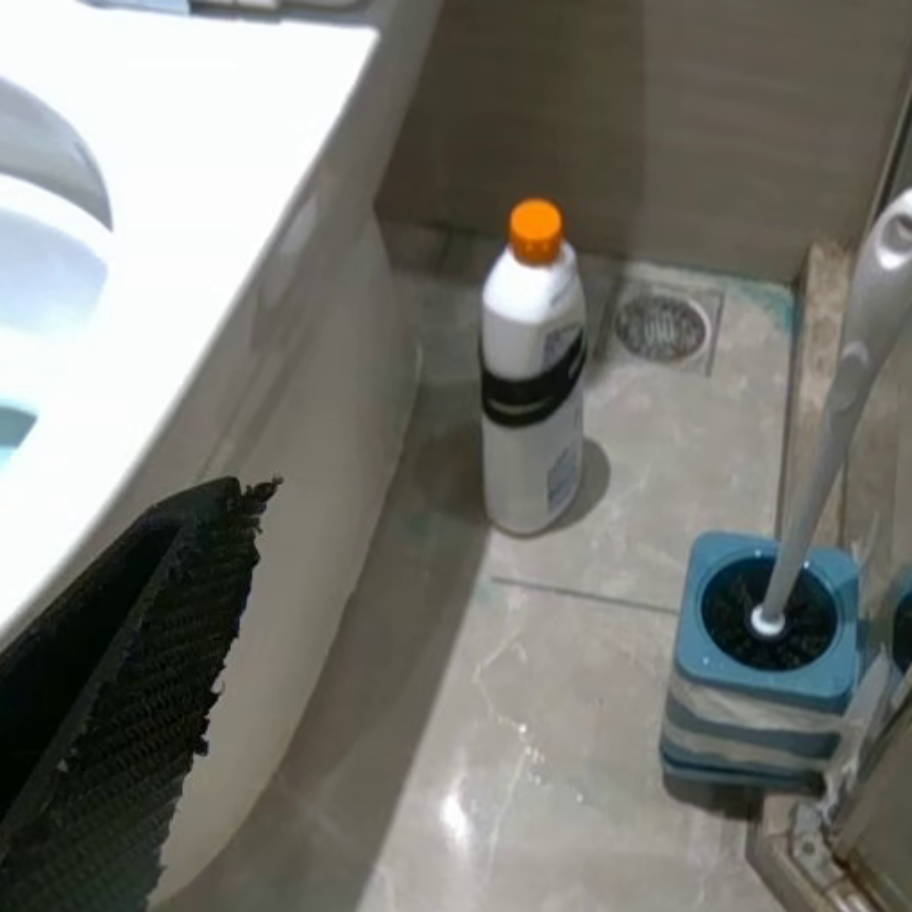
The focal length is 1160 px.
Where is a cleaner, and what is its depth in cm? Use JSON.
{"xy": [532, 301], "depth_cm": 69.6}
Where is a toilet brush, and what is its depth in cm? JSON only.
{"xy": [769, 608], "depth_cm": 63.6}
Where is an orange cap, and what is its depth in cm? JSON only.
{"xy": [532, 215], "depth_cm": 68.1}
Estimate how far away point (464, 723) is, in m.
0.78
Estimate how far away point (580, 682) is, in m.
0.80
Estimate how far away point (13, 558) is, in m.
0.37
